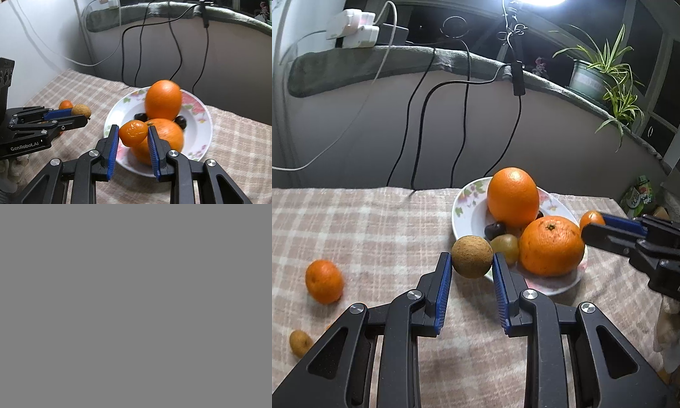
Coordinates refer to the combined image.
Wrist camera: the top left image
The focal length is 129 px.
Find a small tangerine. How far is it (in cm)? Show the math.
Location: (133, 133)
Edge pixels: (121, 141), (146, 124)
Size in pixels = √((146 - 121)² + (141 - 124)²) = 30 px
True size ≈ 2.8 cm
Depth = focal length · true size / size in pixels = 129 · 2.8 / 30 = 12.0 cm
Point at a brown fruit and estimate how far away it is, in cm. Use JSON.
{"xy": [81, 110], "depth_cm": 17.3}
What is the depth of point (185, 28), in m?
0.279
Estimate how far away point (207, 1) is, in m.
0.210
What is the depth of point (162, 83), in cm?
20.4
